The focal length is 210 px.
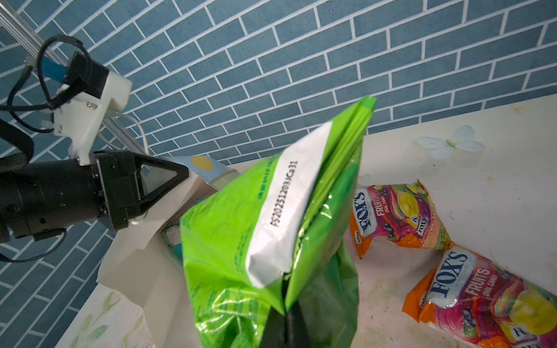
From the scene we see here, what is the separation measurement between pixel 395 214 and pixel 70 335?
77.1 cm

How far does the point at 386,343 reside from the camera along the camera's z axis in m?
0.272

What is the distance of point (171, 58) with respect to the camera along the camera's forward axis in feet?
1.865

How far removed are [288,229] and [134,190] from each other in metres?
0.198

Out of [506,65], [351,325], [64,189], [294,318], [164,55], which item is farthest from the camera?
[164,55]

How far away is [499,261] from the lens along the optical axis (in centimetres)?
28.4

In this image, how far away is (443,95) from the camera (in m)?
0.493

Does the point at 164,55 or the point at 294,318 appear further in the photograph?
the point at 164,55

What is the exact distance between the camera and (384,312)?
0.296 m

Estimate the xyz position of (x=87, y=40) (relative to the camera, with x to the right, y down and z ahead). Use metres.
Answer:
(-0.494, -0.323, 0.583)

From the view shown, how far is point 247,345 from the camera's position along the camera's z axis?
83mm

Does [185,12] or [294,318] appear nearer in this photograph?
[294,318]

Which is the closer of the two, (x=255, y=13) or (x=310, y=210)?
(x=310, y=210)

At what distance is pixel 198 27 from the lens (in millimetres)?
504

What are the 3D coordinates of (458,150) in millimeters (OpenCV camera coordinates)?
(366, -44, 430)

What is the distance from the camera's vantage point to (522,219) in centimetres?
30.6

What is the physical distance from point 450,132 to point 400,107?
0.395 ft

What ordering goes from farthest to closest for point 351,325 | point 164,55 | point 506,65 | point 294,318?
point 164,55 > point 506,65 > point 351,325 > point 294,318

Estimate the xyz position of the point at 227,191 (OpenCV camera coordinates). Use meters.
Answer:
(-0.023, 0.008, 0.097)

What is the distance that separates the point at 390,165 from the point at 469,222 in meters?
0.174

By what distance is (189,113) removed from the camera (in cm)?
67.4

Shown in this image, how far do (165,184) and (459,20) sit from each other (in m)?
0.566

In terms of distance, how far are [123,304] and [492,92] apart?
37.93 inches
